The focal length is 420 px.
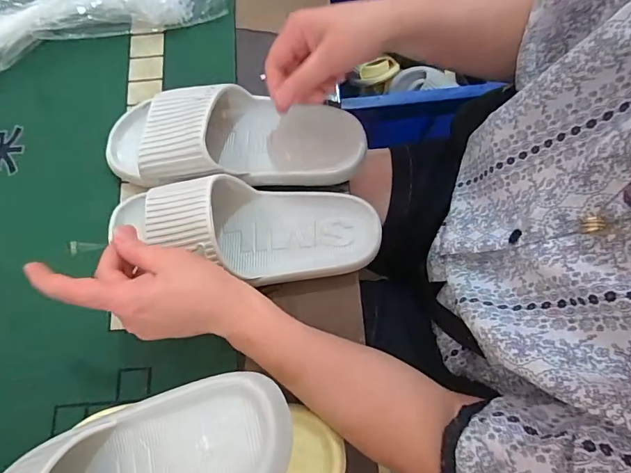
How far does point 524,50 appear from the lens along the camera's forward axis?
0.404 metres

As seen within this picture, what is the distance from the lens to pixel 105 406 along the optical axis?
386 mm

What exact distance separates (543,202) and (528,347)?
0.346 feet

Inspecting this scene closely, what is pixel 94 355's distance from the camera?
1.329ft

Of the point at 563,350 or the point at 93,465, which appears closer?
the point at 563,350

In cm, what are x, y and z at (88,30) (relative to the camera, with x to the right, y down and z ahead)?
(-26.4, -23.9, 49.1)

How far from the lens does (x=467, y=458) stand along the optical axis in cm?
28.9

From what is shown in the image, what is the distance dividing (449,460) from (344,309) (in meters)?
0.156

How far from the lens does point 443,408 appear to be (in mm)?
348

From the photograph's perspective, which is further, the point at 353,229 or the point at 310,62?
the point at 353,229

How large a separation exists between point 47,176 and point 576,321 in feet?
1.720

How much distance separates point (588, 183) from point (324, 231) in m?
0.220

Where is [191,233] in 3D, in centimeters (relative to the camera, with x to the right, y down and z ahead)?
(-10.8, -0.3, 36.7)

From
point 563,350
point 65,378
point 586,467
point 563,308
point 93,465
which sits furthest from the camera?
point 65,378

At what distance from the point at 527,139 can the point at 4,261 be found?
0.522 m

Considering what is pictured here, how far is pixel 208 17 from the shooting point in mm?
493

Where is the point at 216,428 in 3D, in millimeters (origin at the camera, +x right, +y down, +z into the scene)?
(-67, 130, 287)

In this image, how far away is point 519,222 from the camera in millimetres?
335

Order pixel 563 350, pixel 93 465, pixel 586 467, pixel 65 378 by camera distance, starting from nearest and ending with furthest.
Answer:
1. pixel 586 467
2. pixel 563 350
3. pixel 93 465
4. pixel 65 378

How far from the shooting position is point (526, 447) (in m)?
0.254

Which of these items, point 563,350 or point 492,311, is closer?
point 563,350

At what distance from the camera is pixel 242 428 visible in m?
0.277

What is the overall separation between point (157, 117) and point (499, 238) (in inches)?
13.22
